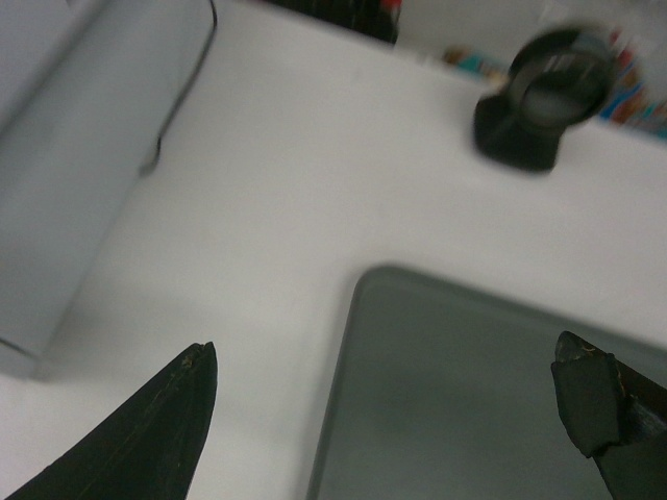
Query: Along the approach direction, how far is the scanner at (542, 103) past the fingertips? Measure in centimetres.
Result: That'd be 32 centimetres.
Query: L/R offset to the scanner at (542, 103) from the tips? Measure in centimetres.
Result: My estimate is 18 centimetres right.
